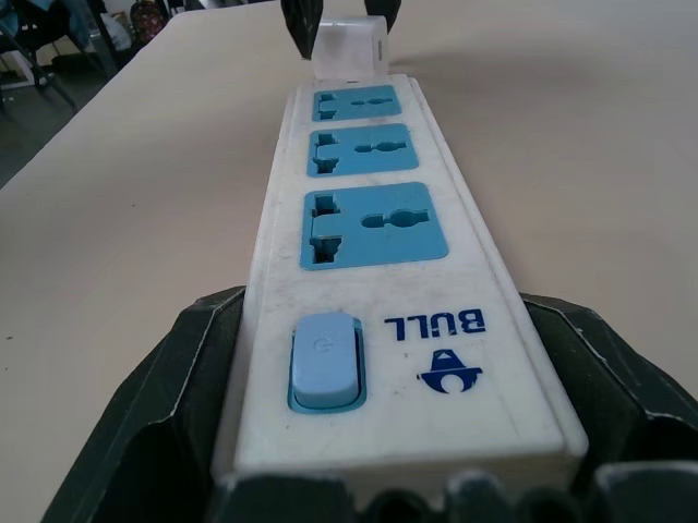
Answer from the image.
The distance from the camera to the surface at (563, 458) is 6.1 centimeters.
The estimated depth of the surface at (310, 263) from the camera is 9.3 centimeters.
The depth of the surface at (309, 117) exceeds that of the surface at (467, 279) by 8.0 centimeters.
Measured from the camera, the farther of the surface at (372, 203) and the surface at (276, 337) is the surface at (372, 203).
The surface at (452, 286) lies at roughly 8.4 centimeters from the camera.
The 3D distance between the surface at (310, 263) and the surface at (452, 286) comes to 3.0 centimeters.
